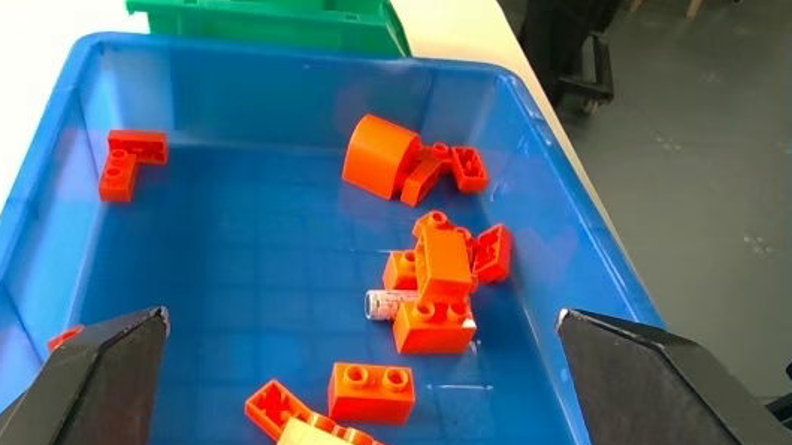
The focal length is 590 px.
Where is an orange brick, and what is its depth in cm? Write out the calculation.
Location: (365, 393)
Edges: (328, 390), (415, 396)
Apparent span = sqrt((415 - 328)^2 + (396 - 390)^2) = 87 px
True span ≈ 3.3 cm
Distance = focal length * true span / apparent span = 590 * 3.3 / 87 = 22.4 cm
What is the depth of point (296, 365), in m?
0.250
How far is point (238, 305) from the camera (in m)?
0.268
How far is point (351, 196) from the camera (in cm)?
32.8
